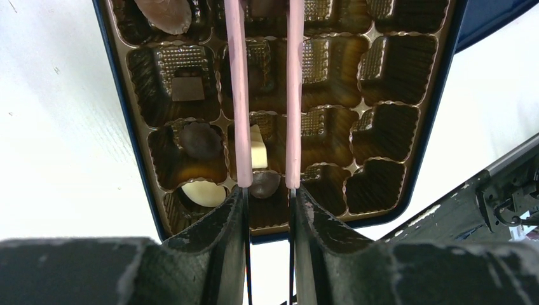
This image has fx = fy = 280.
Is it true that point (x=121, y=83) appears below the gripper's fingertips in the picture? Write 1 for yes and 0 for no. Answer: 0
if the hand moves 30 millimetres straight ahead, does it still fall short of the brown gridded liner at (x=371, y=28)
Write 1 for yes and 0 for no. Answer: 1
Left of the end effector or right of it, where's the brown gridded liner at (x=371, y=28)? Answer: Right
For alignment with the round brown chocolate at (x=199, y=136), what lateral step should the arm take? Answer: Left: 4.9 centimetres
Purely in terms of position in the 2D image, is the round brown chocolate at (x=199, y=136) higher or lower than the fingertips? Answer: Higher
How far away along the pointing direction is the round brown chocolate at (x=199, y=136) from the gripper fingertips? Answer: 4.8 centimetres
